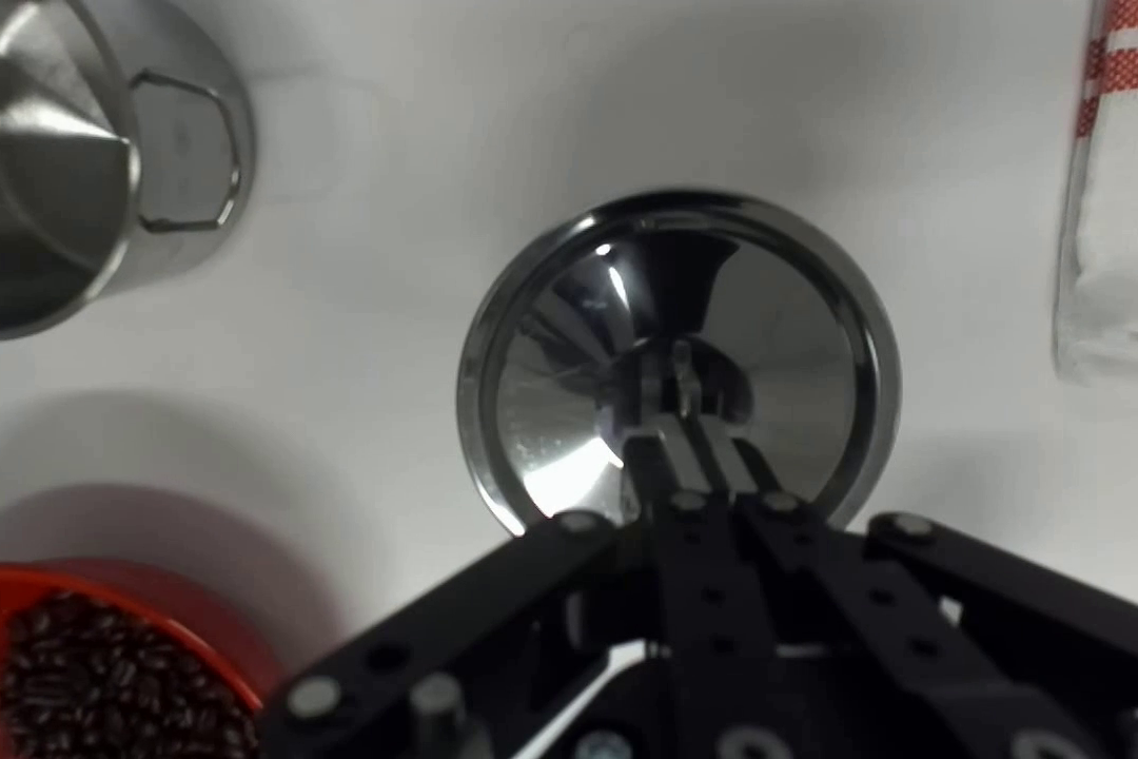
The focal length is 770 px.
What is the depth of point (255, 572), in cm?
28.2
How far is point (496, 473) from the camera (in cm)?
19.0
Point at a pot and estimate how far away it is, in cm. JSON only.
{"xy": [60, 130], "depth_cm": 23.8}
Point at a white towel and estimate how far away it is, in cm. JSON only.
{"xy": [1137, 244], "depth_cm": 21.6}
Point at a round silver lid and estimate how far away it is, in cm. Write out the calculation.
Pixel: (702, 270)
Endpoints: (460, 366), (896, 353)
Size in pixels = √((896 − 460)² + (366 − 353)²) = 436 px
Real size ≈ 10.1 cm
Depth = focal length × real size / size in pixels = 770 × 10.1 / 436 = 17.8 cm
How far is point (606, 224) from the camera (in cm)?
17.4
